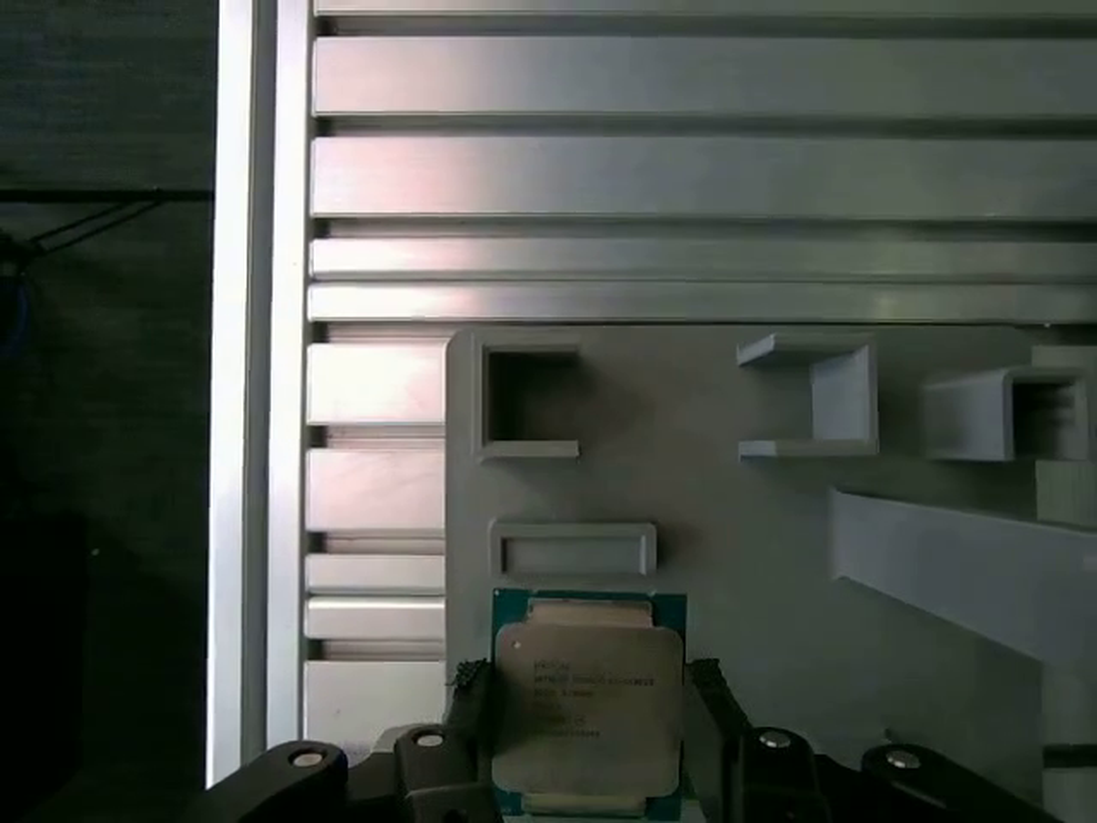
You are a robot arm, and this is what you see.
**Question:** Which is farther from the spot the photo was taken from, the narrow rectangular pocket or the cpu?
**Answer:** The narrow rectangular pocket

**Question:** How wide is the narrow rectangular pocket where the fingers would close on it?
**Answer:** About 0.018 m

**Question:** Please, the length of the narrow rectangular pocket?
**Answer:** About 0.057 m

